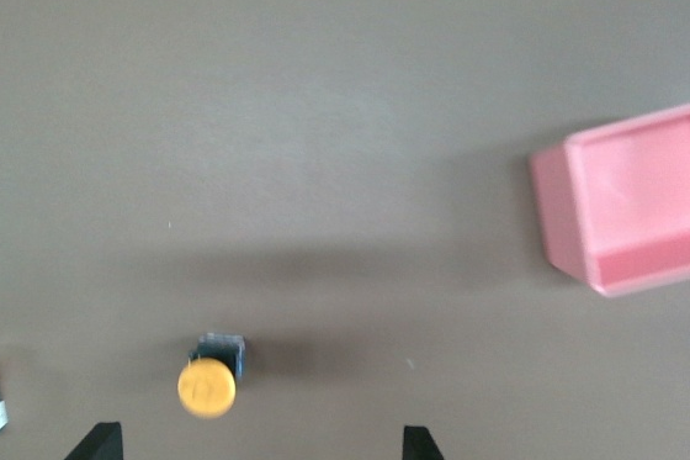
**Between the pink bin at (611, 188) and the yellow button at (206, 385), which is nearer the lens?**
yellow button

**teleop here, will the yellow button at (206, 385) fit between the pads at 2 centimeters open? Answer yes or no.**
no

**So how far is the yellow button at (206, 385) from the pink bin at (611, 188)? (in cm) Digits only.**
34.7

